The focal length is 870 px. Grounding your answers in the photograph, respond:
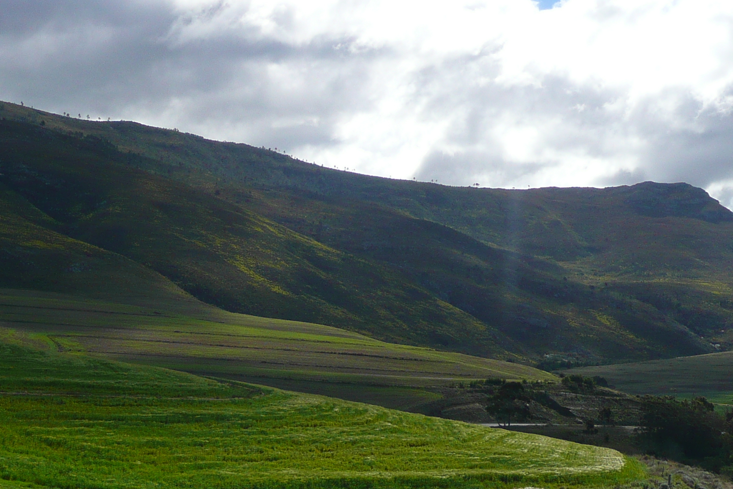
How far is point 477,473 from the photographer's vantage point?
42653 millimetres

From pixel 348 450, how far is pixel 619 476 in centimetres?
1458

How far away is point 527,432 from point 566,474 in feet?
115

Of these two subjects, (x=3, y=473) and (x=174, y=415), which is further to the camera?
(x=174, y=415)

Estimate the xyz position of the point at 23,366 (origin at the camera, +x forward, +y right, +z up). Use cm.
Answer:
(6686, -2695, -963)

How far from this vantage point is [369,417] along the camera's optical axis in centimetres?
6438

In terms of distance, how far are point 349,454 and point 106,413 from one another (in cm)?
1596

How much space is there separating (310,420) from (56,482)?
2794 centimetres

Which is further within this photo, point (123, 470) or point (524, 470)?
point (524, 470)

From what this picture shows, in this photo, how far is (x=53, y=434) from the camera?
44.7 meters

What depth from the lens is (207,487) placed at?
115 ft

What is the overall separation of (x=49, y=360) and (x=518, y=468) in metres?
43.2

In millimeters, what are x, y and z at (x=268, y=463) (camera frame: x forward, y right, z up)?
(42252, -4813, -10773)

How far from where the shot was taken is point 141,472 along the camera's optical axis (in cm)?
3769

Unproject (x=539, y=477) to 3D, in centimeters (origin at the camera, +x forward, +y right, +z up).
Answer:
(4342, 852, -1157)

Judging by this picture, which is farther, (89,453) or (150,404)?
(150,404)

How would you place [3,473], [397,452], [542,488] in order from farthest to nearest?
[397,452] → [542,488] → [3,473]

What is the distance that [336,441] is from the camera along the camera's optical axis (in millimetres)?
52322

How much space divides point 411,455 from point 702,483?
648 inches

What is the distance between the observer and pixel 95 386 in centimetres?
6166

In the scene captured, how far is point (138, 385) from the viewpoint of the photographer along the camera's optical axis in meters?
64.5

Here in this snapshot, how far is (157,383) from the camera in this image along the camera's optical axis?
6669cm

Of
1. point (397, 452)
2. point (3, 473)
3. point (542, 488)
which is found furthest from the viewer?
point (397, 452)
